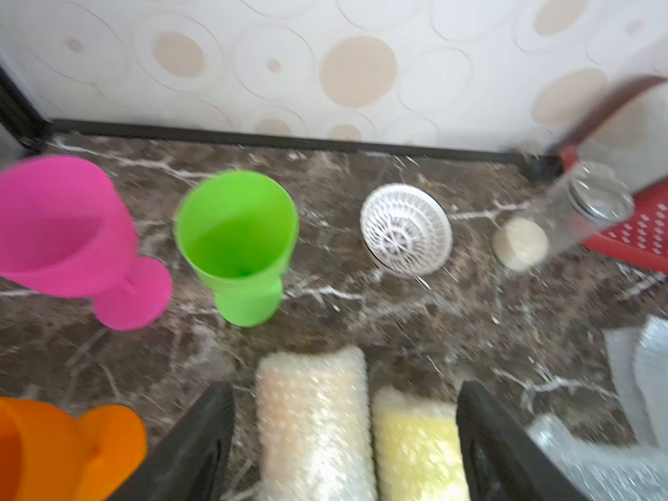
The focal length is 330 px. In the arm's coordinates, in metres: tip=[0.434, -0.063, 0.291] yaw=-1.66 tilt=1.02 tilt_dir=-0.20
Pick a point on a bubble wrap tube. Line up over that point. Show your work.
Bubble wrap tube: pixel (312, 388)
Where the gripper would land: (301, 415)
Gap right in the picture ~ 0.007 m
Gap up in the picture ~ 0.018 m
Picture right, in the arm's axes = (cos(yaw), sin(yaw)) = (cos(-1.66), sin(-1.66)) = (-0.089, -0.996)
Picture up, in the arm's axes = (-sin(yaw), cos(yaw)) = (0.996, -0.089)
Move = gap right * picture right + gap up * picture up = 0.007 * (-0.089, -0.996) + 0.018 * (0.996, -0.089) = (0.017, -0.009) m
New position = tip + move = (0.434, -0.063) + (0.017, -0.009) = (0.451, -0.072) m
Length of the move = sqrt(0.017**2 + (-0.009)**2) = 0.019 m
Lined up to begin with (within 0.02 m)? 0.019 < 0.02, so yes
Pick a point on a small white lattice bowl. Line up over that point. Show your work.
Small white lattice bowl: pixel (403, 219)
Where the gripper would land: (301, 415)
Gap right in the picture ~ 0.126 m
Gap up in the picture ~ 0.213 m
Picture right, in the arm's axes = (cos(yaw), sin(yaw)) = (cos(-1.66), sin(-1.66)) = (-0.089, -0.996)
Picture up, in the arm's axes = (-sin(yaw), cos(yaw)) = (0.996, -0.089)
Move = gap right * picture right + gap up * picture up = 0.126 * (-0.089, -0.996) + 0.213 * (0.996, -0.089) = (0.201, -0.144) m
New position = tip + move = (0.434, -0.063) + (0.201, -0.144) = (0.635, -0.207) m
Length of the move = sqrt(0.201**2 + (-0.144)**2) = 0.247 m
Lined up to begin with (within 0.02 m)? 0.247 >= 0.02, so no
